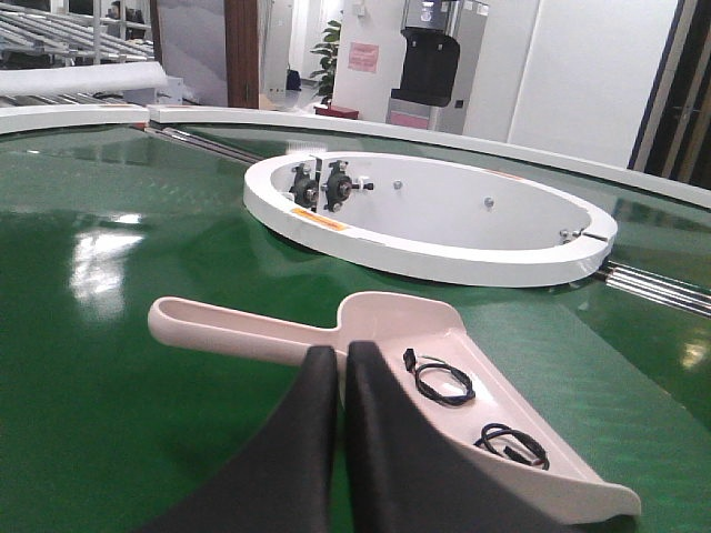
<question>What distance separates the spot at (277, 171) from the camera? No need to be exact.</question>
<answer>925 mm</answer>
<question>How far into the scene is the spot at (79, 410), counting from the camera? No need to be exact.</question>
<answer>360 mm</answer>
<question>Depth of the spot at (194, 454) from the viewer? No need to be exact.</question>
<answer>338 mm</answer>
